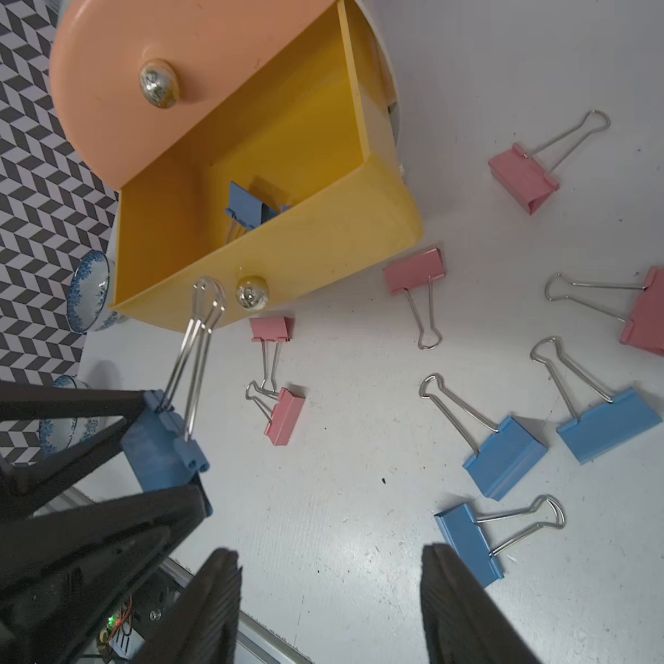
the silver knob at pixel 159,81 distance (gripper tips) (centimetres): 24.9
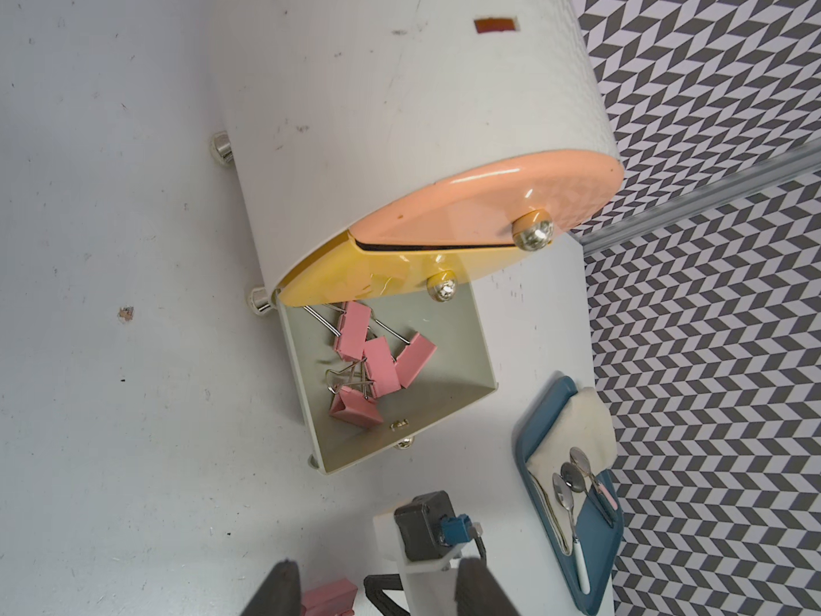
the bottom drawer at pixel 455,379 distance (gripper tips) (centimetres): 31.8
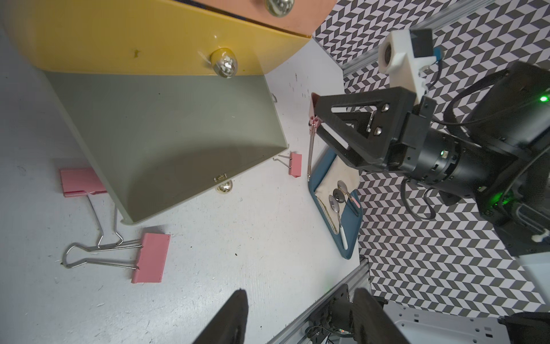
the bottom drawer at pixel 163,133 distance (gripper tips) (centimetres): 21.8
